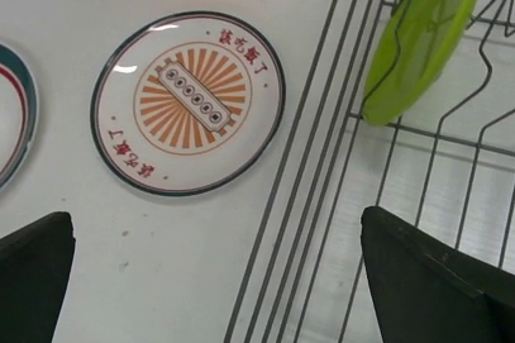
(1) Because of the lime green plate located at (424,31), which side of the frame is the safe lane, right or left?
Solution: left
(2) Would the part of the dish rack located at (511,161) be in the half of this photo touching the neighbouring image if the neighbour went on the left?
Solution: no
